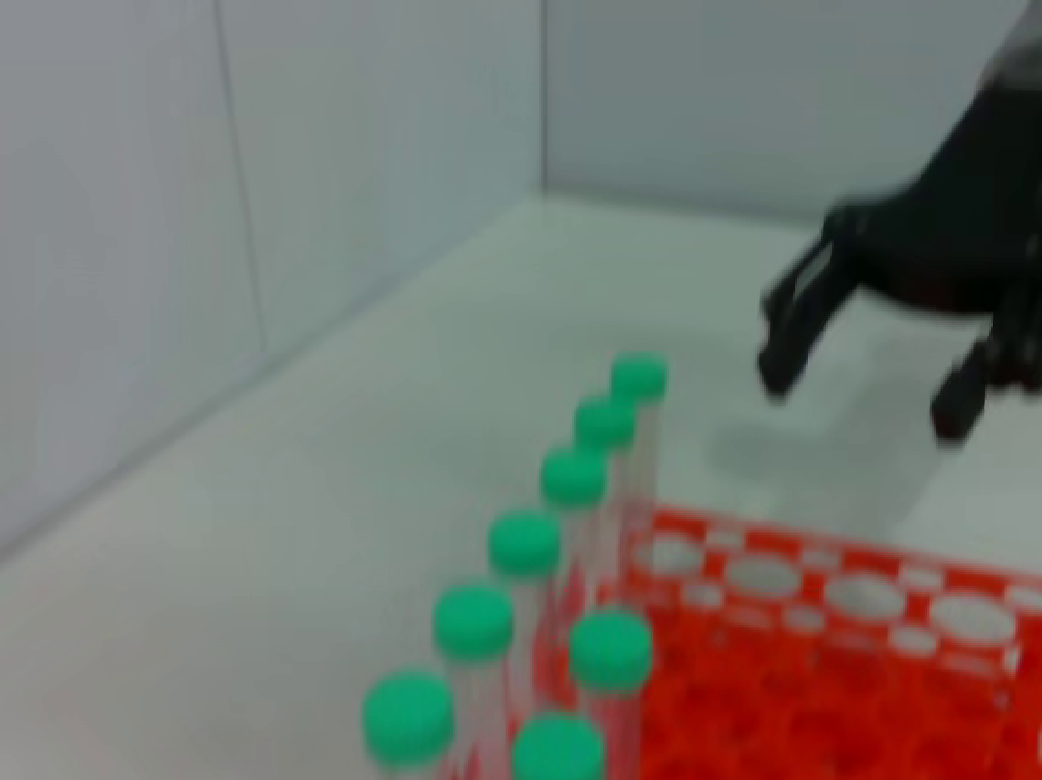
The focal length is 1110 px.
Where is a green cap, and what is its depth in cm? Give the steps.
Position in the image: (558, 753)
Endpoints: (512, 765), (602, 765)
Size in the image = 602 - 512 = 90 px
Actual size ~ 1.9 cm
Depth = focal length * actual size / size in the image = 1110 * 1.9 / 90 = 23.4 cm
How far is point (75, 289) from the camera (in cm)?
51.8
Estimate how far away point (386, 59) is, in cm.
71.2
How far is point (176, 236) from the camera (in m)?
0.572
